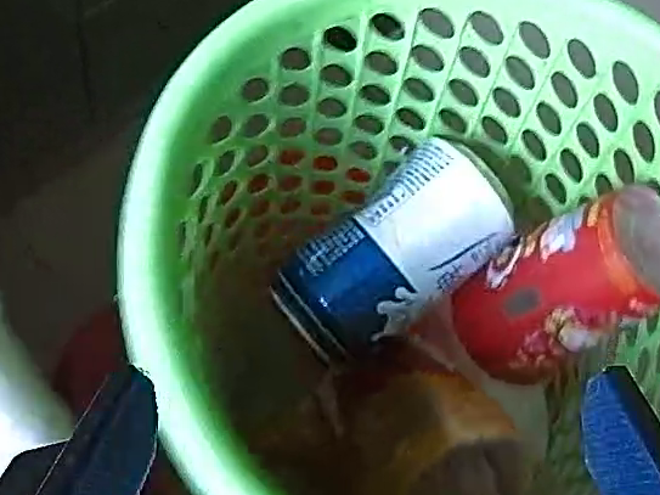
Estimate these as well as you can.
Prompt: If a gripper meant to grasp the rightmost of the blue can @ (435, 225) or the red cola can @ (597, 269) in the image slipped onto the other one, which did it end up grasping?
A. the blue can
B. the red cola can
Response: A

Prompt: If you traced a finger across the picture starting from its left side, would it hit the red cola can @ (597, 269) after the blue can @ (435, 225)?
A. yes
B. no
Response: A

